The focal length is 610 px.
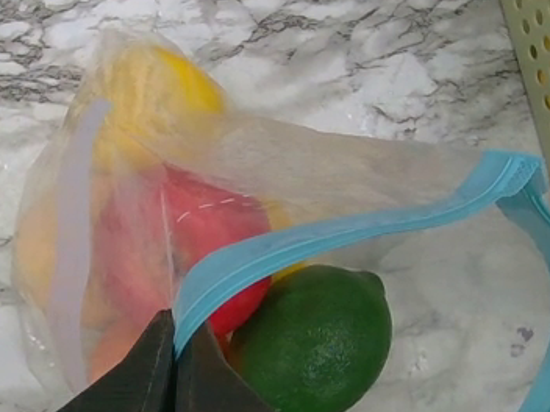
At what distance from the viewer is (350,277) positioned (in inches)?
10.93

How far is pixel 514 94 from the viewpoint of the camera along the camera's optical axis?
0.39 metres

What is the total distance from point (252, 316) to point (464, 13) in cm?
23.9

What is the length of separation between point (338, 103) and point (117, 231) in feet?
0.54

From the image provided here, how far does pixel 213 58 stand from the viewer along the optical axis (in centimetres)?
37.4

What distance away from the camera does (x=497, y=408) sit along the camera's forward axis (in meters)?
0.38

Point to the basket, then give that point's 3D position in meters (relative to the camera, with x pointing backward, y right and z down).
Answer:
[549,67], at (-0.352, 0.147, -0.074)

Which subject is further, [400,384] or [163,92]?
[400,384]

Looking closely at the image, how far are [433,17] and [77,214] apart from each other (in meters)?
0.24

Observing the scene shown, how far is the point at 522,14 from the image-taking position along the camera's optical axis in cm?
36.3

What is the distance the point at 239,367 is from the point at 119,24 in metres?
0.23

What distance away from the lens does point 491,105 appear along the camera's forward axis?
0.39m

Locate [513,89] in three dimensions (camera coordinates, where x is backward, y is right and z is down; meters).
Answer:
(-0.390, 0.142, -0.069)

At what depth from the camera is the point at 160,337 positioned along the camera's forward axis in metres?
0.12

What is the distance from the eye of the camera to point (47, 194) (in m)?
0.33

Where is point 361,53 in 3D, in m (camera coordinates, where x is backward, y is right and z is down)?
(-0.383, 0.051, -0.091)

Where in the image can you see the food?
(189, 231)

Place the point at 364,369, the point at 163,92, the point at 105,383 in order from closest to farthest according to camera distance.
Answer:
the point at 105,383 → the point at 364,369 → the point at 163,92

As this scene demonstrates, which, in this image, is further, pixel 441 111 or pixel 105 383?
pixel 441 111
